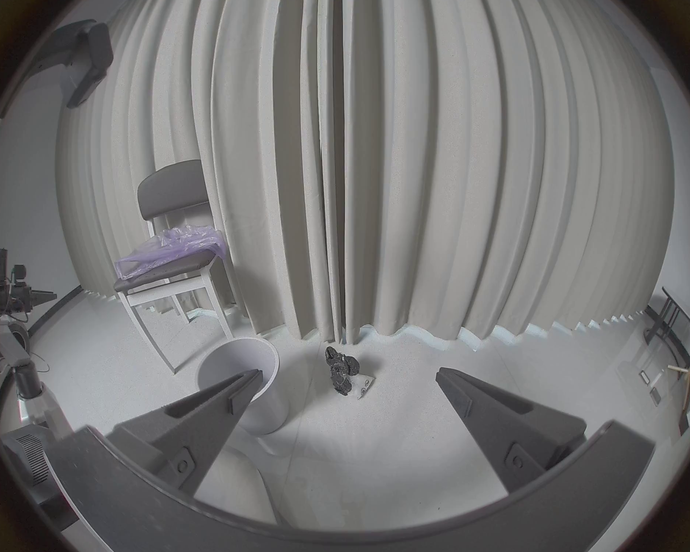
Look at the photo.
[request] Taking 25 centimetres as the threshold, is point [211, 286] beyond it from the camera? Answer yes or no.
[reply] Yes.
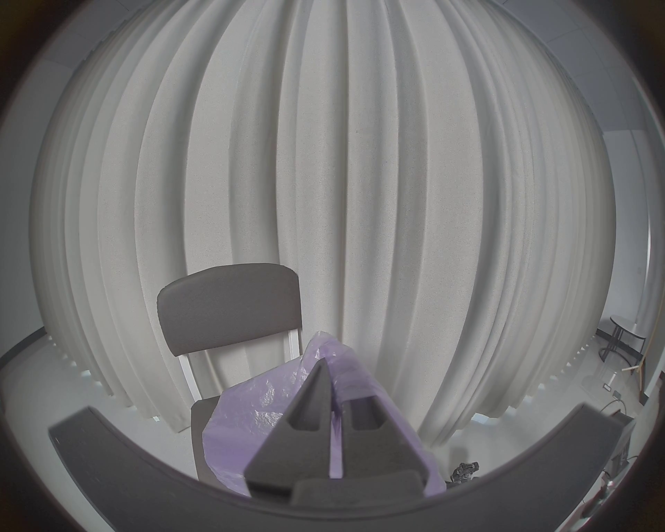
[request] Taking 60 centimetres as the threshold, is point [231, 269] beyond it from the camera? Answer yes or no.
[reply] No.
